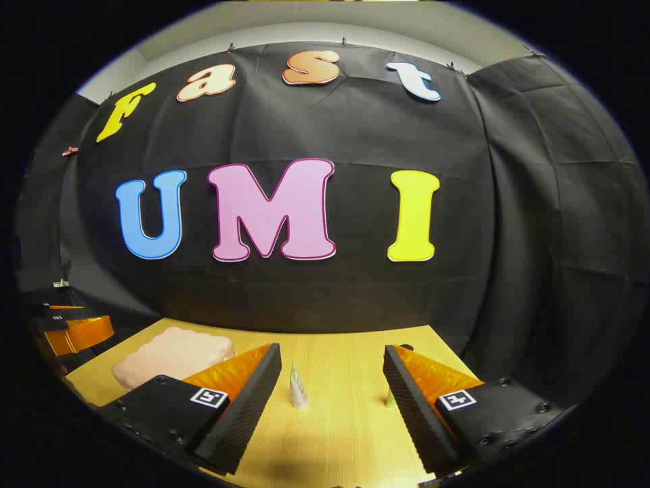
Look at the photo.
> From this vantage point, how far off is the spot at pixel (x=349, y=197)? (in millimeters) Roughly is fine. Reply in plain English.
The camera is 583 millimeters from the spot at pixel (x=349, y=197).
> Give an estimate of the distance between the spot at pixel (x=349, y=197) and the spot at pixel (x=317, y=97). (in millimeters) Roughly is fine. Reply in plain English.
About 386 millimeters.
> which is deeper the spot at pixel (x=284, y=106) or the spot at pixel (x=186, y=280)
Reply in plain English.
The spot at pixel (x=186, y=280) is farther.
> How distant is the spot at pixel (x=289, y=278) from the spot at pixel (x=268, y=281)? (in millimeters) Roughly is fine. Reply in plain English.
Just about 65 millimeters.
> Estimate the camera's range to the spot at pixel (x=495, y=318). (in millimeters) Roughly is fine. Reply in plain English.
It's roughly 589 millimeters from the lens.
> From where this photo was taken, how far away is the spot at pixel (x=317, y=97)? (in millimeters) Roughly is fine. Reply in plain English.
Roughly 527 millimeters.
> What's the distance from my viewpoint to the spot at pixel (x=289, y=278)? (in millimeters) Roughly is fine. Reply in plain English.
I'd estimate 622 millimeters.
